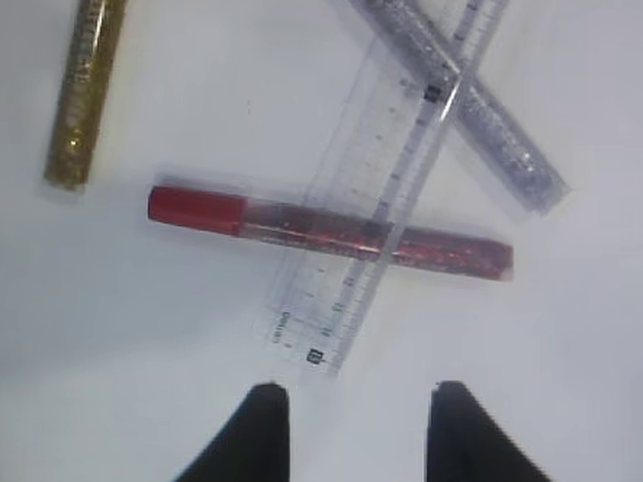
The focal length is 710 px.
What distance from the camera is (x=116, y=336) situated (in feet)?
0.88

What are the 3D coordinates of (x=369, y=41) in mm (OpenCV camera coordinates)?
(17, -69, 246)

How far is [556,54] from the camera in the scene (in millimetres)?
246

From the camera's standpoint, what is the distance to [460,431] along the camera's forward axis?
98mm

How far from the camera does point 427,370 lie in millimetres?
267

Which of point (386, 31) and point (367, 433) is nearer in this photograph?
point (386, 31)

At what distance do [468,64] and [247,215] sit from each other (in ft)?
0.30

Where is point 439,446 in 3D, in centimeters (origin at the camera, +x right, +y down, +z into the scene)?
(1.7, 3.1, 10.6)

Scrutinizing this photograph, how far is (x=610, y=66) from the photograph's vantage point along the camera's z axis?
0.805ft

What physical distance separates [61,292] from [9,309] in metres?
0.02

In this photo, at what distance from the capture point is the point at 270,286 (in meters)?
0.26

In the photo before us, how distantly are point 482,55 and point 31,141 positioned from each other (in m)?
0.16

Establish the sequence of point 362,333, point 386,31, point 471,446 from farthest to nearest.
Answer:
point 362,333
point 386,31
point 471,446

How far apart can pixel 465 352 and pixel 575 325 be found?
42 mm

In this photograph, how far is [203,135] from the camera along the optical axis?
0.835ft

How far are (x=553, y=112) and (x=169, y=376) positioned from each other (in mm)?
170

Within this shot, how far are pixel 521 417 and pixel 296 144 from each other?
0.13m

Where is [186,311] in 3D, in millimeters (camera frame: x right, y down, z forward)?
(-50, 26, 266)

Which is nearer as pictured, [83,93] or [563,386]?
[83,93]

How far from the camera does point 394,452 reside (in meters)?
0.27

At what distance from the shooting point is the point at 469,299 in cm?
26.2

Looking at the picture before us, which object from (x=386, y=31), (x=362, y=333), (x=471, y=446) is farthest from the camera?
(x=362, y=333)

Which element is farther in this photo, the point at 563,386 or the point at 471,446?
the point at 563,386
